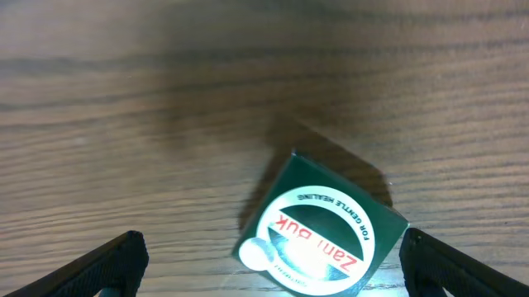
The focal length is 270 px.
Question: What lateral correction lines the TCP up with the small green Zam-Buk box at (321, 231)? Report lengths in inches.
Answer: right by 1.1

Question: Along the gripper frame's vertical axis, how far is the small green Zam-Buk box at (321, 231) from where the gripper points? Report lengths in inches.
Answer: down by 0.8

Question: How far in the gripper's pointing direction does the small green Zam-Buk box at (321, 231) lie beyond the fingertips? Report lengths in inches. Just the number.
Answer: 1.1

